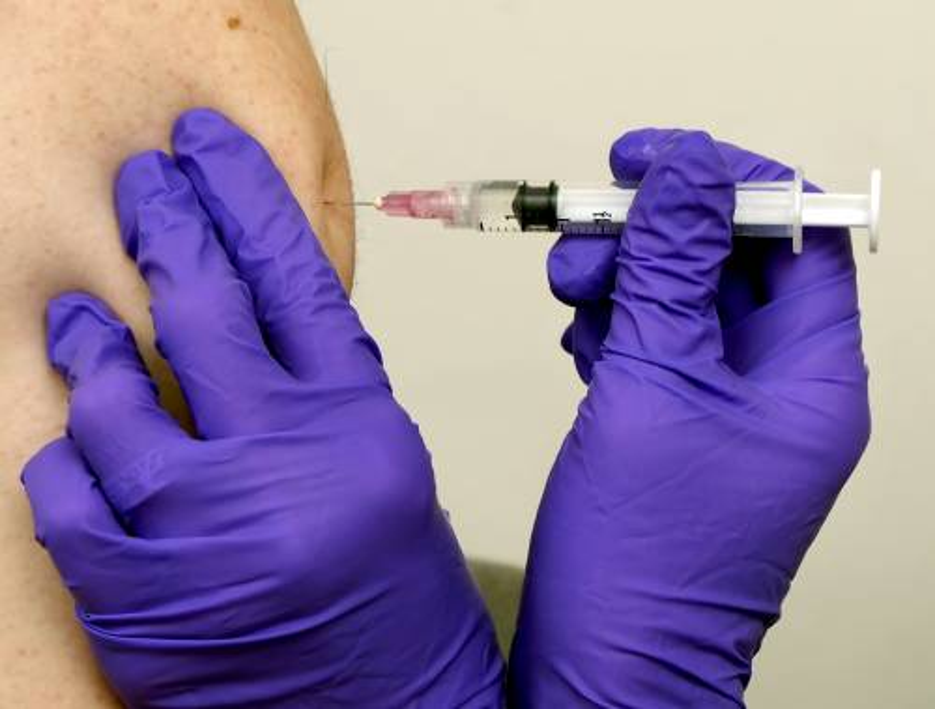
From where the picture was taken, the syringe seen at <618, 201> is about 16.1 inches away.
